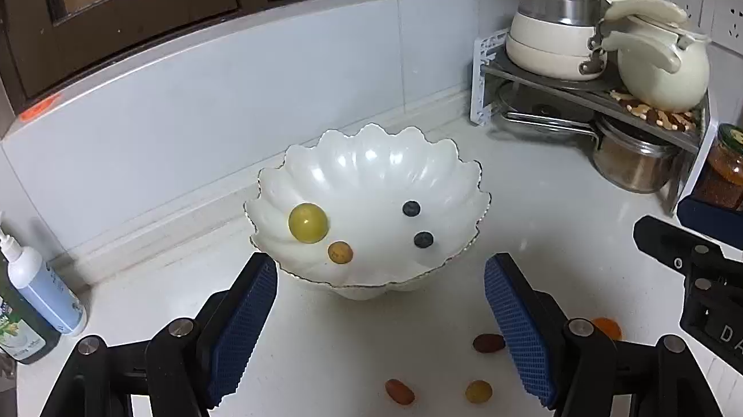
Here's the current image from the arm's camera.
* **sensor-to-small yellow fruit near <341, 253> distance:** 37.6 cm
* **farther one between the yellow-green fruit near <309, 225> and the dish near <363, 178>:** The dish
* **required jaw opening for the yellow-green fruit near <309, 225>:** 4.7 cm
